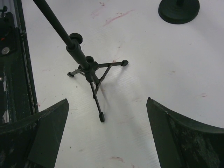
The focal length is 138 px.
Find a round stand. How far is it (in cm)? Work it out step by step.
Location: (178, 10)
Edge pixels: (158, 12), (198, 12)
Apparent span = 198 - 158 = 40 px
Physical span ~ 10.6 cm
Distance = focal length * physical span / apparent span = 138 * 10.6 / 40 = 36.6 cm
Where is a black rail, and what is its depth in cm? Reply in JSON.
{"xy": [17, 70], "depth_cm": 42.3}
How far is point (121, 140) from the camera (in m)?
0.300
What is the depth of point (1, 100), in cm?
38.8
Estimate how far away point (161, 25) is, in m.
0.389
